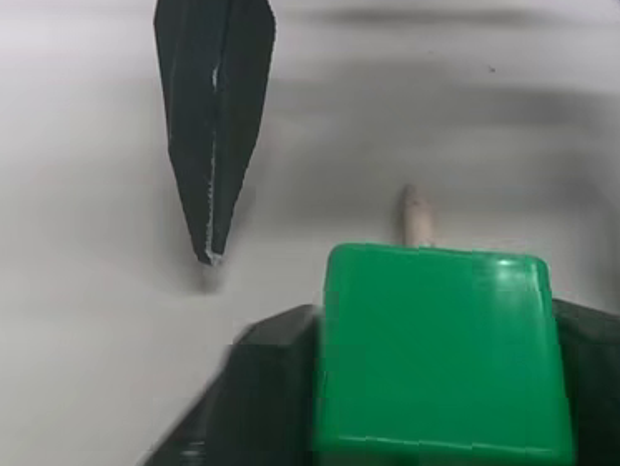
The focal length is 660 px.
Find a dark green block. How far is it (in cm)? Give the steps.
Pixel: (439, 366)
Endpoints: (317, 390), (566, 405)
Size in pixels = √((566 − 317)² + (405 − 390)²) = 249 px
Actual size ≈ 2.8 cm
Distance from the camera = focal length × actual size ÷ size in pixels = 660 × 2.8 ÷ 249 = 7.4 cm
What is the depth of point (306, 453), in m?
0.08
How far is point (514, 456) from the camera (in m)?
0.07
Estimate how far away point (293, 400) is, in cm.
7.4
